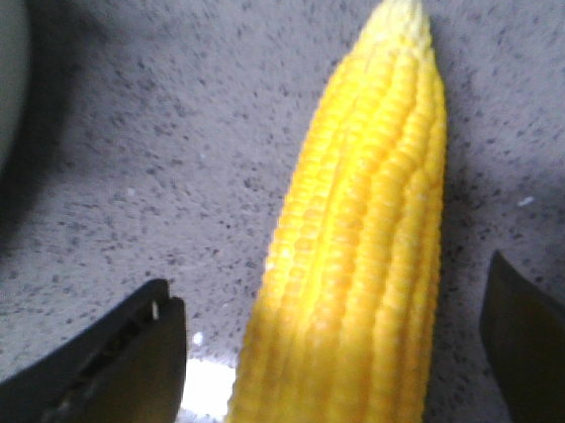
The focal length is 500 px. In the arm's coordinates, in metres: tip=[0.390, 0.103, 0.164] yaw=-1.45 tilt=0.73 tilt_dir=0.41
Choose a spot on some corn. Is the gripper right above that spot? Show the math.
Corn: at (364, 228)
Spot straight below the gripper: (340, 313)
Offset right in the picture ≈ 0.006 m
Offset up in the picture ≈ 0.021 m
Picture right, in the arm's axes = (cos(yaw), sin(yaw)) = (cos(-1.45), sin(-1.45)) = (0.121, -0.993)
Picture up, in the arm's axes = (-sin(yaw), cos(yaw)) = (0.993, 0.121)
Move = offset right · picture right + offset up · picture up = 0.006 · (0.121, -0.993) + 0.021 · (0.993, 0.121) = (0.022, -0.003) m
New position = tip + move = (0.390, 0.103) + (0.022, -0.003) = (0.412, 0.100) m
Distance to move = √(0.022² + (-0.003)²) = 0.022 m
Lined up (within 0.02 m)? 0.022 ≥ 0.02, so no
